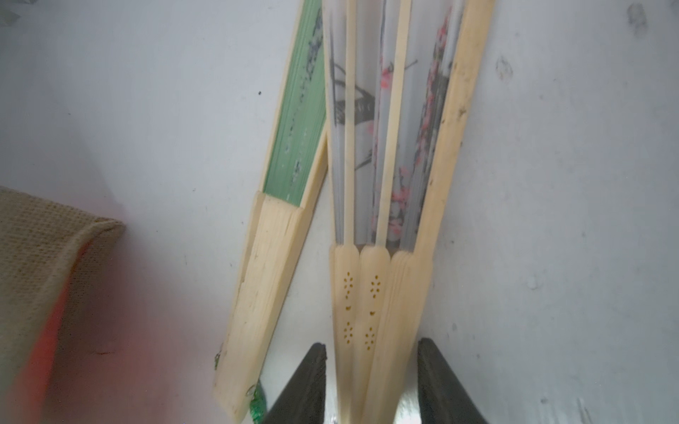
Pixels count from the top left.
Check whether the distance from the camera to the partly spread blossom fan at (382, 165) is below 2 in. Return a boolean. false
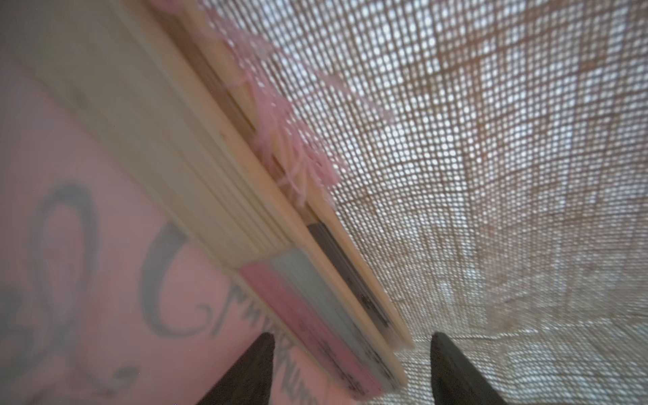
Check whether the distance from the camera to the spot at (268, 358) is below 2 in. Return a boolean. false
